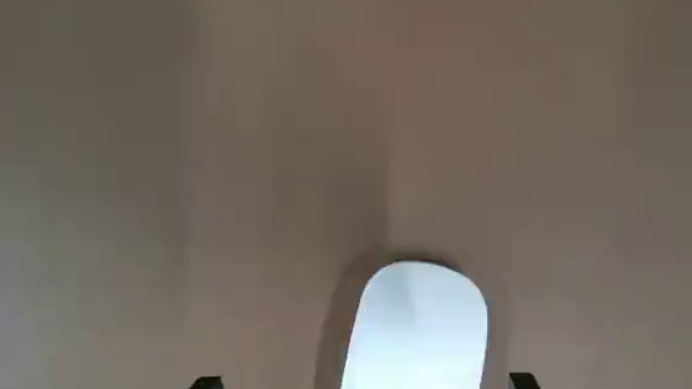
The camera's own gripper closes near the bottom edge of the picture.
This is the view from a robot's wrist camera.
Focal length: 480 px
**Q: how far are the fingertips from the mouse at (413, 372)?**
4.3 cm

